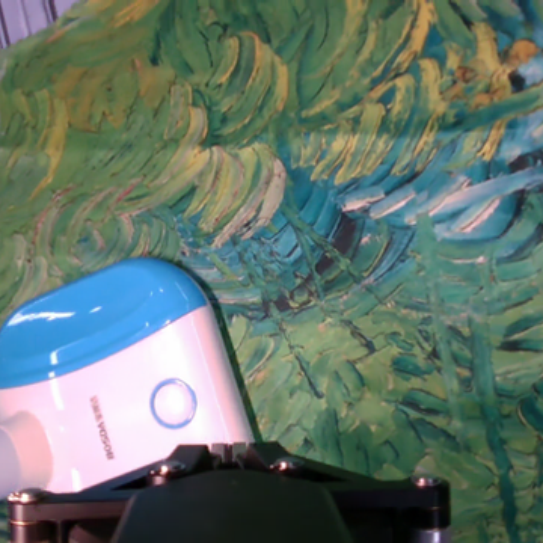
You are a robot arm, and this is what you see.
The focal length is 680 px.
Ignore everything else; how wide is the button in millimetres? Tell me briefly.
25 millimeters

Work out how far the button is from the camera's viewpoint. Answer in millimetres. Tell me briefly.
Somewhere near 362 millimeters.

